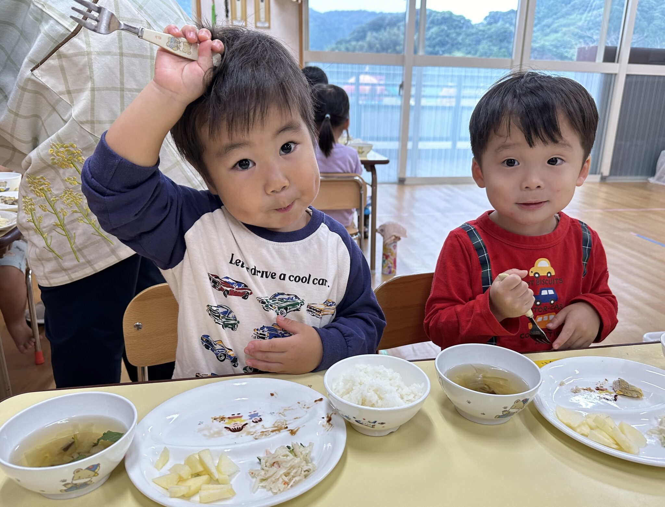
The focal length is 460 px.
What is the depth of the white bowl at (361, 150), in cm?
368.6
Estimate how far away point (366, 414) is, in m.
0.64
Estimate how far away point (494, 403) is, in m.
0.70
